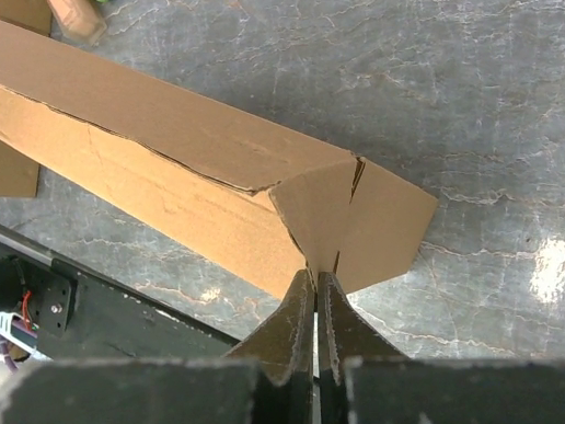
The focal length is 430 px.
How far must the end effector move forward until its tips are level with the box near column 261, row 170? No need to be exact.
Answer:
Roughly 2 cm.
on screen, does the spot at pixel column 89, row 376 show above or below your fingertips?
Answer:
The spot at pixel column 89, row 376 appears below the fingertips in the shot.
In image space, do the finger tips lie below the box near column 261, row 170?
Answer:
Yes.
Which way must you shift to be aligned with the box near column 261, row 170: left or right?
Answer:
That's left.
